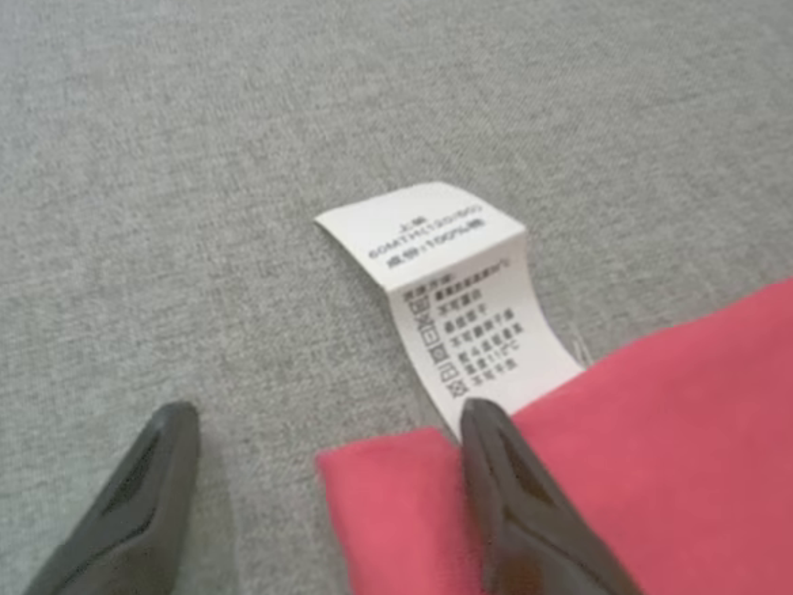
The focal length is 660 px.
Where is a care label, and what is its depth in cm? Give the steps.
Position in the image: (455, 298)
Edge pixels: (396, 328), (528, 244)
Span in pixels = sqrt((528 - 396)^2 + (328 - 244)^2) = 156 px
Physical span: about 2.9 cm
Distance from the camera = focal length * physical span / span in pixels = 660 * 2.9 / 156 = 12.3 cm
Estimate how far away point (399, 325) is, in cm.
11.6
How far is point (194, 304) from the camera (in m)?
0.124
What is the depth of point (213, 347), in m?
0.120
